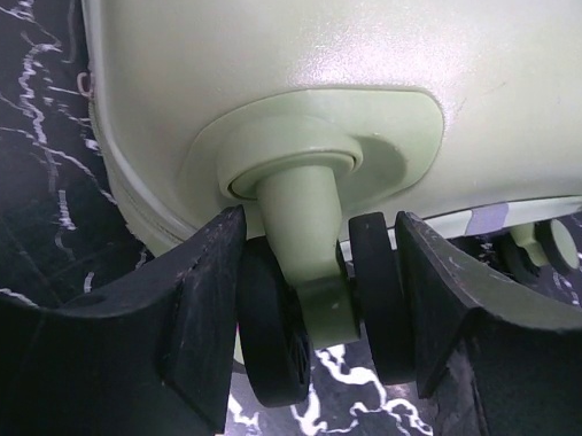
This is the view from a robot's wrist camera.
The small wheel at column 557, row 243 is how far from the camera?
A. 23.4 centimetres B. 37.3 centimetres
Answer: B
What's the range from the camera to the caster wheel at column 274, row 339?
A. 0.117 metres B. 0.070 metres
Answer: A
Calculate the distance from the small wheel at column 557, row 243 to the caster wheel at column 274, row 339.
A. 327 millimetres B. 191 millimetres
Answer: A
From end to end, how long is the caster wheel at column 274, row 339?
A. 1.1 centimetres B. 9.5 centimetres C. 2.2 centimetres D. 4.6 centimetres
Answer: D
